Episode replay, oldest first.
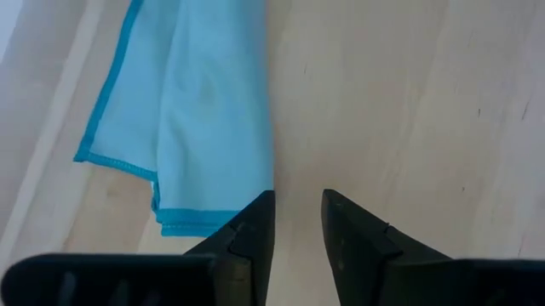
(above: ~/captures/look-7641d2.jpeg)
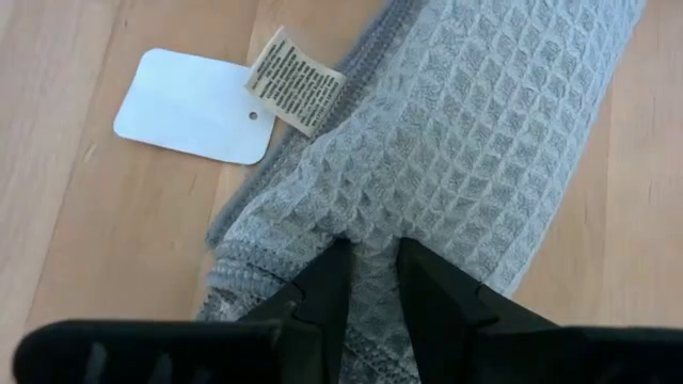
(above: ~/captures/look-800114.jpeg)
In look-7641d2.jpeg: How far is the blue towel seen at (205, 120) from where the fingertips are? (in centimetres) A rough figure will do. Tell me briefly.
The fingertips are 9 centimeters from the blue towel seen at (205, 120).
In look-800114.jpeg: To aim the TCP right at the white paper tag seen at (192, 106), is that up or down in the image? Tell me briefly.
It's up.
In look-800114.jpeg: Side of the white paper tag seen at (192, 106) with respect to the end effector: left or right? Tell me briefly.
Looks like left.
